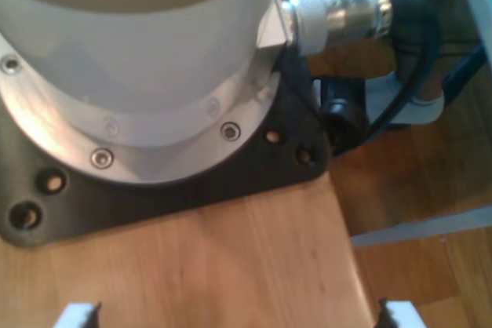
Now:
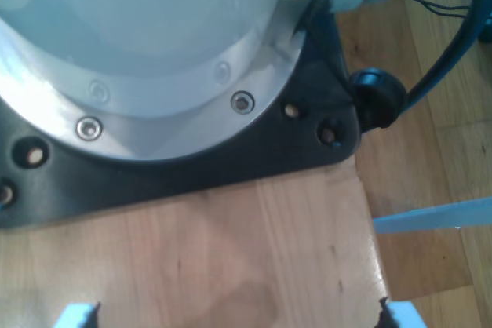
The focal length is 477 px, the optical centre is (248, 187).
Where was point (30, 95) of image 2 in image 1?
[51, 132]
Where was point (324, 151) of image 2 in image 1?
[301, 169]
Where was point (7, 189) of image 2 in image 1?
[31, 212]
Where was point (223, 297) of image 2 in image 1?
[220, 299]
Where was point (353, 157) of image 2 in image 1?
[327, 174]
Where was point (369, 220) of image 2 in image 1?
[344, 228]
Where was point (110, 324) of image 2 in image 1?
[122, 327]
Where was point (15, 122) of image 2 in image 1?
[37, 155]
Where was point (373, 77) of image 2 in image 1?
[340, 106]
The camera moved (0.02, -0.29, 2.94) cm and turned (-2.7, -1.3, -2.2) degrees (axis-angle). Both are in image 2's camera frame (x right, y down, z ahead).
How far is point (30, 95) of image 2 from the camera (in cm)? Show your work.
In image 1: (51, 132)
Lens distortion: small
With the camera's turn undone = (51, 132) rotated by (2.7, 1.3, 2.2) degrees = (65, 102)
Parallax in x = 65 - 30 = 35 px
Pixels from centre = 65 - 248 = -183 px
Depth = (focal length * move right - pixels from centre * move ahead) / parallax = (477 * 0.02 - (-183) * 2.94) / 35 = (9.54 - (-538.02)) / 35 = 547.56 / 35 = 15.6 cm
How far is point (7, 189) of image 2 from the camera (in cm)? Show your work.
In image 1: (31, 212)
Lens distortion: small
With the camera's turn undone = (31, 212) rotated by (2.7, 1.3, 2.2) degrees = (44, 181)
Parallax in x = 44 - 7 = 37 px
Pixels from centre = 44 - 248 = -204 px
Depth = (focal length * move right - pixels from centre * move ahead) / parallax = (477 * 0.02 - (-204) * 2.94) / 37 = (9.54 - (-599.76)) / 37 = 609.3 / 37 = 16.5 cm
